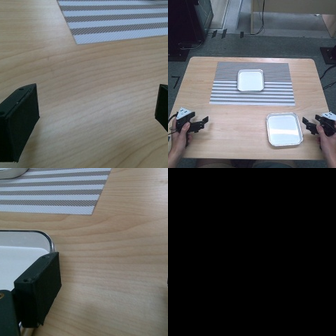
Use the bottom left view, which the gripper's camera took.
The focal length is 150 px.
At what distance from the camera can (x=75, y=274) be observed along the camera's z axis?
14.0cm

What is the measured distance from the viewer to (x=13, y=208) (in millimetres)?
235

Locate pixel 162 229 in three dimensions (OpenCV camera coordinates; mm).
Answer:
(76, -22, 139)

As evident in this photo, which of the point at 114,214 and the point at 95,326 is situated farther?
the point at 114,214

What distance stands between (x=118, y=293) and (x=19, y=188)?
242 mm

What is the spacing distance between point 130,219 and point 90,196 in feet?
0.228

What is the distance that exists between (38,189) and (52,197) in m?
0.041

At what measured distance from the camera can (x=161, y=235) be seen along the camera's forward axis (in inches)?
5.33

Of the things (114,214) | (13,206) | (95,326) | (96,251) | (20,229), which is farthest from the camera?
(13,206)

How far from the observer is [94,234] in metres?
0.160

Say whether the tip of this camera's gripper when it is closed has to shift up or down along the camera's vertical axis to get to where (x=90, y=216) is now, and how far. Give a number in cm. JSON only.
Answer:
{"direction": "up", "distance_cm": 4.8}

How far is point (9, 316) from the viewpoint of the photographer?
0.184 ft

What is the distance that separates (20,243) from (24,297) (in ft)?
0.376

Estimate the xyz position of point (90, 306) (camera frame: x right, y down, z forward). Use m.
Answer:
(0.006, 0.043, 0.120)

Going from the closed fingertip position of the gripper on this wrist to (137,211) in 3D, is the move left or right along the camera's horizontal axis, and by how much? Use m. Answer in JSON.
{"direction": "right", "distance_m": 0.037}

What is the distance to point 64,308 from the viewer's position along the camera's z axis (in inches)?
4.95

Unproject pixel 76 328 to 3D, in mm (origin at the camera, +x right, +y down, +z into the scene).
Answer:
(-5, 57, 114)

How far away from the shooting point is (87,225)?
17.1cm

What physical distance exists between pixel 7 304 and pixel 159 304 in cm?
9.6

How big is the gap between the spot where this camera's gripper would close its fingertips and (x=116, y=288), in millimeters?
26

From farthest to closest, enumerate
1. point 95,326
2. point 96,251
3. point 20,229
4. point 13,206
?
point 13,206
point 20,229
point 96,251
point 95,326

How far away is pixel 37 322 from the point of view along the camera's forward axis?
0.237 ft

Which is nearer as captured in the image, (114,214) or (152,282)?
(152,282)

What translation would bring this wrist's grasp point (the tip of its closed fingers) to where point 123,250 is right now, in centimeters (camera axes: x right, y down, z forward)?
(1.5, -0.7, 2.8)

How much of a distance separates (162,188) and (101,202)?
0.246ft

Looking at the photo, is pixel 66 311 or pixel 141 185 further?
pixel 141 185

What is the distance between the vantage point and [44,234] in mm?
146
